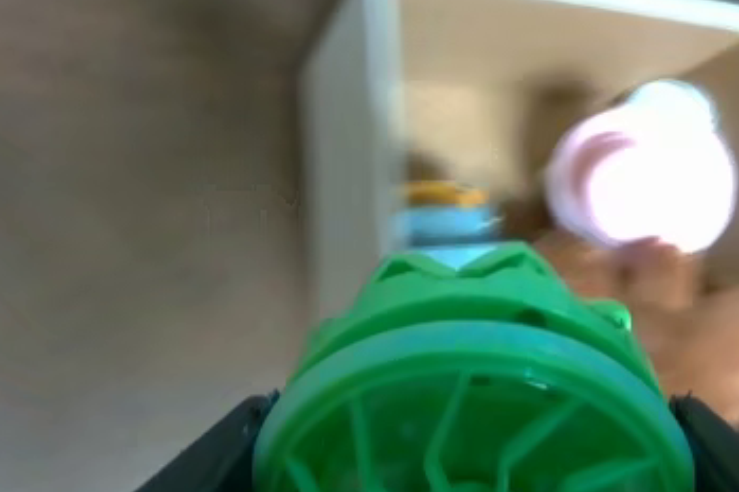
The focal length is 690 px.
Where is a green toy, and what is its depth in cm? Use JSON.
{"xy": [471, 442], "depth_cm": 7.3}
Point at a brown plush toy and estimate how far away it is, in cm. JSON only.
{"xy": [712, 336], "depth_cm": 25.9}
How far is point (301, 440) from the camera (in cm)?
7.2
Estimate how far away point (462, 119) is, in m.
0.34
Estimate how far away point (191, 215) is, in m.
0.28
